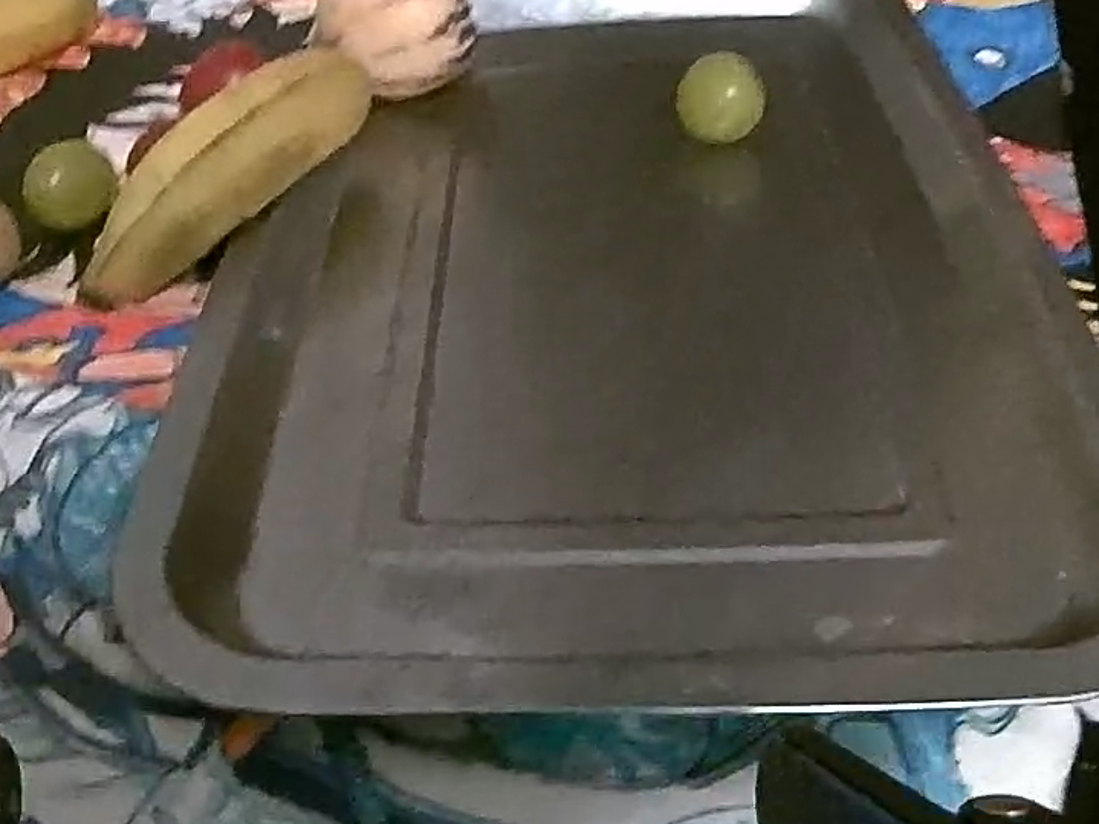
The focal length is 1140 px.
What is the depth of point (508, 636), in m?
0.21
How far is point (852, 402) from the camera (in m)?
0.23
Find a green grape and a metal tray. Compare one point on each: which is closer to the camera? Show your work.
Green grape: pixel (72, 184), depth ≈ 30.7 cm
Metal tray: pixel (557, 405), depth ≈ 24.9 cm
Compare the depths: 24.9 < 30.7
Answer: metal tray
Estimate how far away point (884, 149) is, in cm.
29.9
